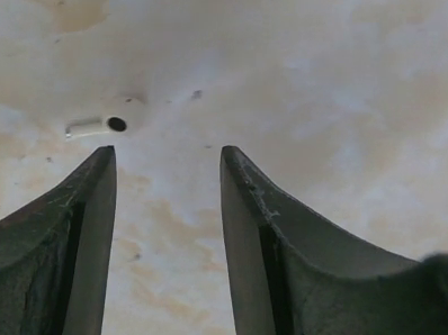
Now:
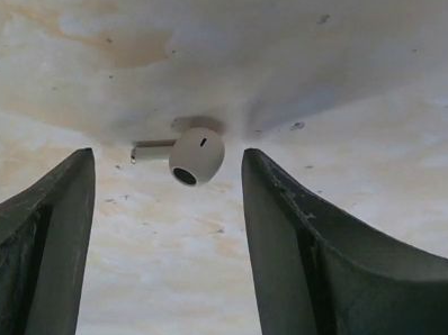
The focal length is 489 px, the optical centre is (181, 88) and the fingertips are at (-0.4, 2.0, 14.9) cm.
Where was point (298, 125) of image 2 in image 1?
[198, 94]
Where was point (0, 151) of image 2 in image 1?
out of view
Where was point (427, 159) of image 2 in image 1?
[290, 129]
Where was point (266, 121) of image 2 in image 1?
[174, 90]
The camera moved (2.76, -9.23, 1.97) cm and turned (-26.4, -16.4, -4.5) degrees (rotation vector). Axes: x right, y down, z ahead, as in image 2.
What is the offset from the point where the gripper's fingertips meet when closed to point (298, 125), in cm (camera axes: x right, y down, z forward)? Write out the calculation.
Same point in image 1: (198, 94)
Lens distortion: small
With the camera's turn undone = (198, 94) rotated by (26.4, 16.4, 4.5) degrees = (366, -148)
Disparity in y = -148 - 125 = -273 px
Pixels from centre = -148 - 88 = -236 px
Depth = (focal length * move down - pixels from centre * move ahead) / disparity = (489 * (-9.23) - (-236) * 1.97) / (-273) = (-4513.47 - (-464.92)) / (-273) = -4048.55 / (-273) = 14.8 cm
Right of the camera = (x - centre x) * depth / focal length = (298 - 181) * 14.8 / 489 = 3.5 cm
Down from the camera = (y - centre y) * depth / focal length = (125 - 88) * 14.8 / 489 = 1.1 cm
From the fingertips = (right, down, depth) - fingertips = (3.5, 1.1, 14.8) - (-0.4, 2.0, 14.9) = (3.9, -0.9, -0.1) cm
Between the fingers? maybe
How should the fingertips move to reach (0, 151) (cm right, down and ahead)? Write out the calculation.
Same point in image 1: out of view, so can't triangulate
Depth by eye ~ 16.6 cm
Right of the camera = (x - centre x) * depth / focal length = (0 - 181) * 16.6 / 489 = -6.1 cm
Down from the camera = (y - centre y) * depth / focal length = (151 - 88) * 16.6 / 489 = 2.1 cm
From the fingertips = (right, down, depth) - fingertips = (-6.1, 2.1, 16.6) - (-0.4, 2.0, 14.9) = (-5.7, 0.1, 1.7) cm
Between the fingers? no
